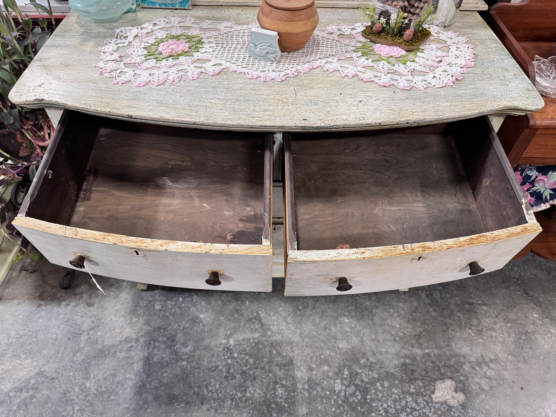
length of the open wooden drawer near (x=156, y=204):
19.1 inches.
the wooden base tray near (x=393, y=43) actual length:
5.2 inches.
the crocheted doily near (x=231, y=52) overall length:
29.2 inches.
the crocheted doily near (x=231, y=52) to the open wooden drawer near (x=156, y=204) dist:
13.5 inches.
